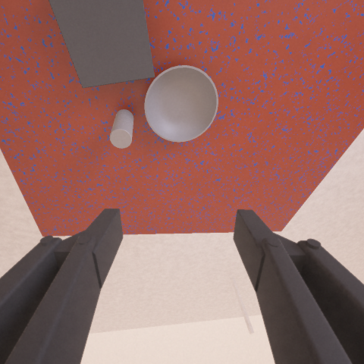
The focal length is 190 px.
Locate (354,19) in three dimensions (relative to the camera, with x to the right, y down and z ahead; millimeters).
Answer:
(271, -256, 313)

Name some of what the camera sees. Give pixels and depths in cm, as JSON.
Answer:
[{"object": "cylinder", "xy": [122, 129], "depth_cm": 27.3}, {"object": "bowl", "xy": [181, 103], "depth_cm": 34.4}, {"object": "box", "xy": [105, 39], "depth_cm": 24.6}]

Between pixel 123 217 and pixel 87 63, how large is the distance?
36.8 centimetres

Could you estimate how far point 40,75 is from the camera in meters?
0.284

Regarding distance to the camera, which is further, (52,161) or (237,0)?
(52,161)

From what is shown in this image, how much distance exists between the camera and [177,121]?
0.364 m

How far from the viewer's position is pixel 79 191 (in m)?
0.435

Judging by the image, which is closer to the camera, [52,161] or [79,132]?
[79,132]

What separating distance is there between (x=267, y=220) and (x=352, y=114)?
35.0 centimetres

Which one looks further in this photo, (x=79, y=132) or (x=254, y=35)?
(x=79, y=132)

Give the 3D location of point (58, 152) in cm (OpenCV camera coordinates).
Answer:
(-24.6, -5.9, 36.6)

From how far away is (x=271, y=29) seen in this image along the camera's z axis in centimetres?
30.1

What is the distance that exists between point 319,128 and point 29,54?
0.556m

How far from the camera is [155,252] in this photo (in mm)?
2050

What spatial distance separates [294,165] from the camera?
494 mm

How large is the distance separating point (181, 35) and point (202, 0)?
4.7 centimetres

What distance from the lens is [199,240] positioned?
2.030 m

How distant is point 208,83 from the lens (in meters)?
0.311
